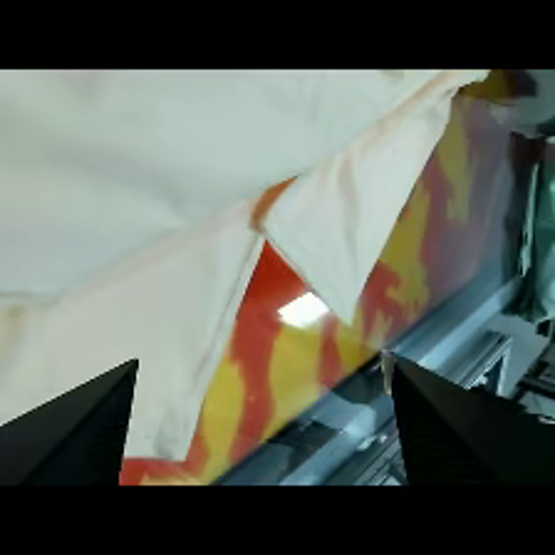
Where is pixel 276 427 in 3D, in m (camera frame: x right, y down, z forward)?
(0.015, 0.117, 0.494)

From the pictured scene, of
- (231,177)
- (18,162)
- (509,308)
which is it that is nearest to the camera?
(18,162)

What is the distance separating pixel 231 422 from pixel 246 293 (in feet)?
0.339

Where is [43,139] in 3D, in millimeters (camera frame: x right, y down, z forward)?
(-94, -65, 260)

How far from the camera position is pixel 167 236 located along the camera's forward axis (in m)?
0.333

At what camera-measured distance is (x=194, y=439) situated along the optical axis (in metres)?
0.416

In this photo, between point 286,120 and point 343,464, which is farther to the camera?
point 343,464

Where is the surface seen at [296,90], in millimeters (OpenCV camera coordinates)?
(23, -123, 371)

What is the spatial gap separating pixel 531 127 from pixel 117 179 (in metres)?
0.618

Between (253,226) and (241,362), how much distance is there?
0.104 m

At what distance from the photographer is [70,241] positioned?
287mm

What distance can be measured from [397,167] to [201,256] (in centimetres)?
22.1

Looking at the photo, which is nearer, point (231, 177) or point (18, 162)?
point (18, 162)

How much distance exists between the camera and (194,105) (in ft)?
1.042

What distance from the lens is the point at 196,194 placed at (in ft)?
1.111

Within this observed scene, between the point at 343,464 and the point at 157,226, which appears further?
the point at 343,464

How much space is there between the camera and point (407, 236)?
1.894 feet

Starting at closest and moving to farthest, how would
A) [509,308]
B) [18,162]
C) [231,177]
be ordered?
1. [18,162]
2. [231,177]
3. [509,308]

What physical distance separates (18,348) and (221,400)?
173mm

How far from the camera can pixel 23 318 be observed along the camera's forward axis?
282mm

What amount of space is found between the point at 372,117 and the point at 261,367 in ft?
0.674

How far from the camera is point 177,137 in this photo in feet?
1.033

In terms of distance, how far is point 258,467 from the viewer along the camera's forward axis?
0.492 m
